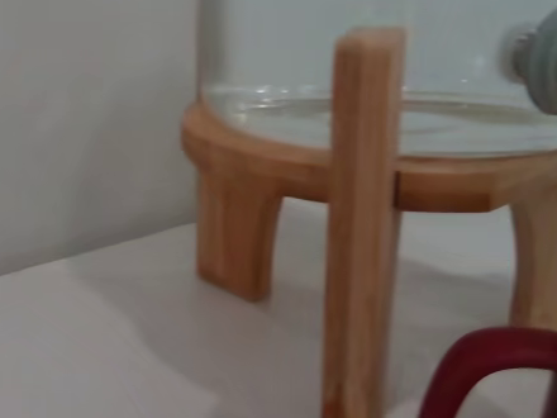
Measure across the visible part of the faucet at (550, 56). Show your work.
Physical span ~ 3.0 cm
Edge pixels: (550, 13), (550, 114)
Apparent span = 114 - 13 = 101 px
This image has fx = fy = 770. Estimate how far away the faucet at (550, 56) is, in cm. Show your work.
Distance = focal length * physical span / apparent span = 770 * 3.0 / 101 = 22.9 cm
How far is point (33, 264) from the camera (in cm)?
43.0
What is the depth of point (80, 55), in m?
0.409
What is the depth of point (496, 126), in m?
0.246
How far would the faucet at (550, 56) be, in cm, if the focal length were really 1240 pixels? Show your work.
Distance = focal length * physical span / apparent span = 1240 * 3.0 / 101 = 36.8 cm
